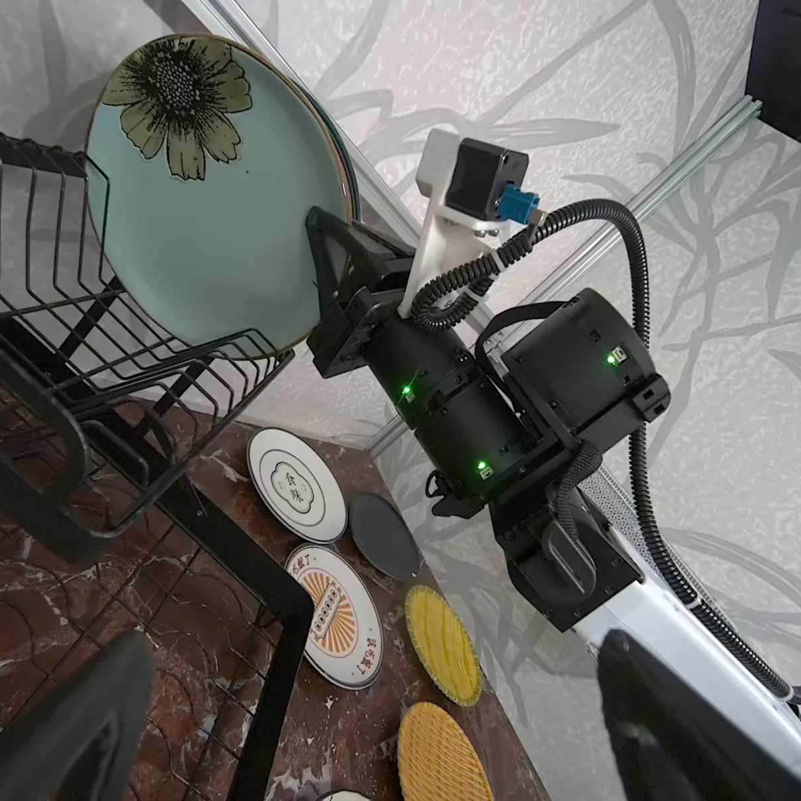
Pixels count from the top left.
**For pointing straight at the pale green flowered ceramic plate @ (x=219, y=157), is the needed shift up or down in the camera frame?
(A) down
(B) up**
B

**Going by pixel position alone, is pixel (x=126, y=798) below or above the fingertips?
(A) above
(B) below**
B

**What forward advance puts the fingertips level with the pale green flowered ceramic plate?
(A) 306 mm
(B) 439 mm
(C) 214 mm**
A

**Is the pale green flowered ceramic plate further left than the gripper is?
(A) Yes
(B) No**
A

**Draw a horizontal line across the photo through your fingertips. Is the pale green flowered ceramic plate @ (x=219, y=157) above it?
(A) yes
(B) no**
A

